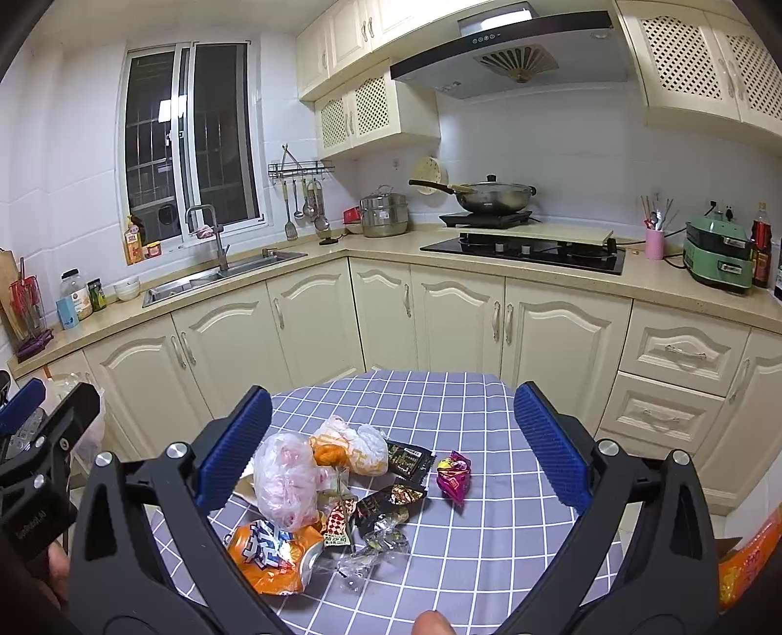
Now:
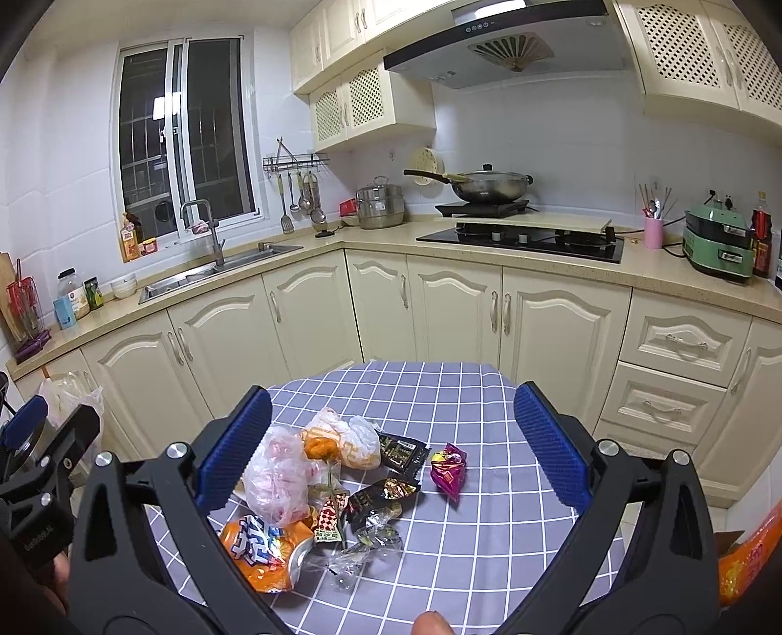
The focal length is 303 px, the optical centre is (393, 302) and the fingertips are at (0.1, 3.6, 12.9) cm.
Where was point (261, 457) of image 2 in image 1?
[273, 464]
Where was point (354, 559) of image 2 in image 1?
[363, 561]
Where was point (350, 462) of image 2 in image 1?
[359, 469]
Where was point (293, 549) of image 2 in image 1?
[304, 552]
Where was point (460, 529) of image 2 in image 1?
[465, 533]
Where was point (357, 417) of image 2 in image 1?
[365, 425]
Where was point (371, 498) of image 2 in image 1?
[378, 503]
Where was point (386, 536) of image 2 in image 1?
[394, 539]
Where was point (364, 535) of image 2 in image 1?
[373, 539]
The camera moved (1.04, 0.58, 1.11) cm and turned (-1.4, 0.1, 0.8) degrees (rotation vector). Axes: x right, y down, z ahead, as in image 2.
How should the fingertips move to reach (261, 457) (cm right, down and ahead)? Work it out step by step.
Match in image 1: (273, 464)
Lens distortion: too large to triangulate
Depth by eye ≈ 25.4 cm
Right of the camera ≈ -13.3 cm
Down from the camera ≈ 15.7 cm
Offset = (right, down, depth) - fingertips = (-13.3, 15.7, 25.4) - (0.1, 3.6, 12.9) = (-13.4, 12.1, 12.5) cm
Is that point where the fingertips would close? no
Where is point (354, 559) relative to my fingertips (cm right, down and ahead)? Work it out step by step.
Match in image 1: (363, 561)
Lens distortion: too large to triangulate
Depth by eye ≈ 20.4 cm
Right of the camera ≈ -3.6 cm
Down from the camera ≈ 24.1 cm
Offset = (right, down, depth) - fingertips = (-3.6, 24.1, 20.4) - (0.1, 3.6, 12.9) = (-3.7, 20.5, 7.5) cm
Is that point where the fingertips would close? no
